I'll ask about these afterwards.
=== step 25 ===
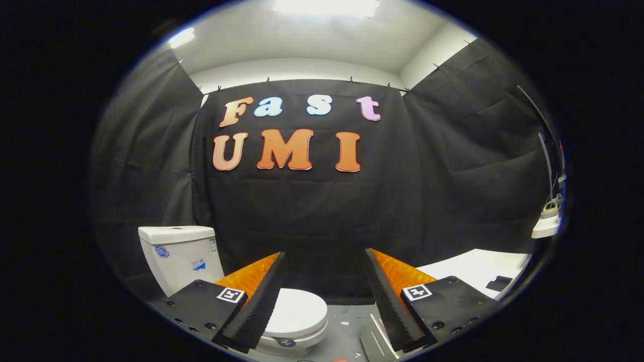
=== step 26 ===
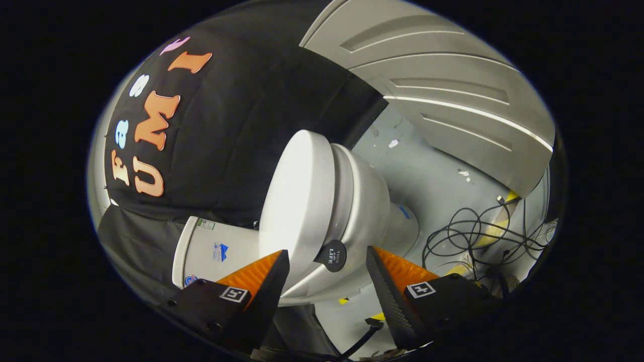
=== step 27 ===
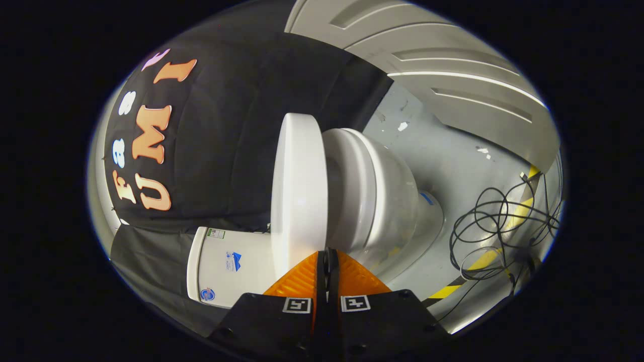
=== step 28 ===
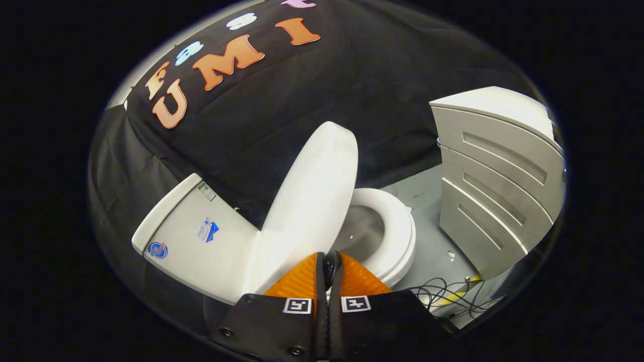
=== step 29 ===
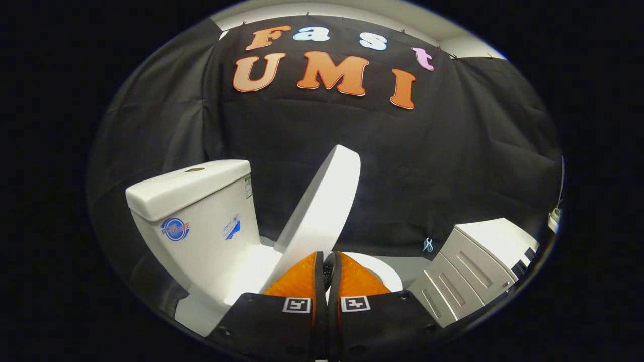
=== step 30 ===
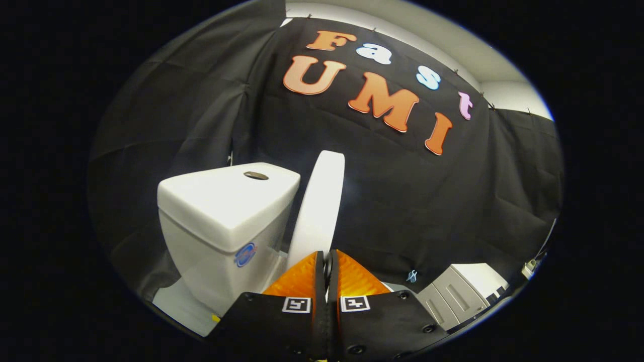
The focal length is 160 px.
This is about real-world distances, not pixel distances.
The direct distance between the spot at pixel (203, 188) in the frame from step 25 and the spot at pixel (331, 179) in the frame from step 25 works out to 4.1 feet.
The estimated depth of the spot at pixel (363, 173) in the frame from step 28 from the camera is 4.2 feet.
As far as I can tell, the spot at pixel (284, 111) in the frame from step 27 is 3.1 feet from the camera.
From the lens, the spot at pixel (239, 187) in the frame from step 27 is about 3.8 feet away.
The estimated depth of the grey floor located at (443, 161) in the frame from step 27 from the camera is 1.5 feet.
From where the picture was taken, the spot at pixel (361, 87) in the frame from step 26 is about 3.4 feet away.
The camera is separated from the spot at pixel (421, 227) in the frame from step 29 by 4.2 feet.
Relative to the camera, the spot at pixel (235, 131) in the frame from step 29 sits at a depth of 3.4 feet.
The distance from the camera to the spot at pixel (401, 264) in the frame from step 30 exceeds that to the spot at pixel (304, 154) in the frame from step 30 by 0.6 feet.
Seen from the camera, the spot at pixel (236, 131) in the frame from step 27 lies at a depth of 2.9 feet.
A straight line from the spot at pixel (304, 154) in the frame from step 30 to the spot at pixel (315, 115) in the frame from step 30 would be 1.0 feet long.
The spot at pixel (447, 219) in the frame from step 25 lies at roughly 3.2 feet from the camera.
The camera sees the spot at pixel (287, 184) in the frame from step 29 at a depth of 3.8 feet.
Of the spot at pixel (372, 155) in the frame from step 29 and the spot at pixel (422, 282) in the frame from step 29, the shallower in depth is the spot at pixel (422, 282) in the frame from step 29.
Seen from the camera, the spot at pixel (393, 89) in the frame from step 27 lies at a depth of 3.0 feet.
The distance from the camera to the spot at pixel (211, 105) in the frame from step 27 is 2.3 feet.
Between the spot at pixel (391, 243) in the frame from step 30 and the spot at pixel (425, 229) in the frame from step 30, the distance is 1.1 feet.
